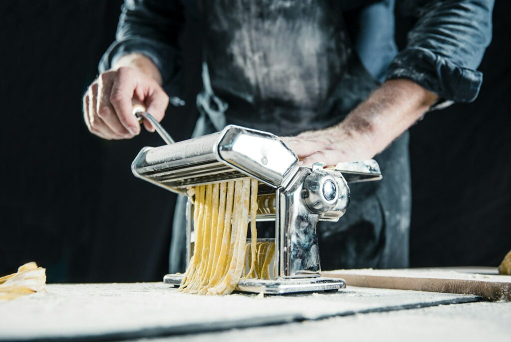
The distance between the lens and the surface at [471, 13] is 96.2 centimetres.
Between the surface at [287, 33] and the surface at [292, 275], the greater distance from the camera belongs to the surface at [287, 33].
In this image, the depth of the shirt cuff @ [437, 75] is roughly 91.7 centimetres.
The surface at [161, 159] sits 70.2 centimetres from the camera.
